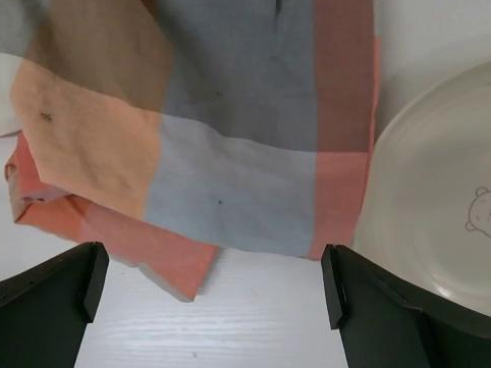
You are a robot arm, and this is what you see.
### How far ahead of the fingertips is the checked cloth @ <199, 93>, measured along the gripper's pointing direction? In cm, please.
About 14.3 centimetres.

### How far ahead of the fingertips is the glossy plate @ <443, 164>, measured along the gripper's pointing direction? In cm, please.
About 10.6 centimetres.

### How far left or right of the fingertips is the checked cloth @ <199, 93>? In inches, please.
0.6 inches left.

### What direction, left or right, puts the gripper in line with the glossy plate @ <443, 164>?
Right.

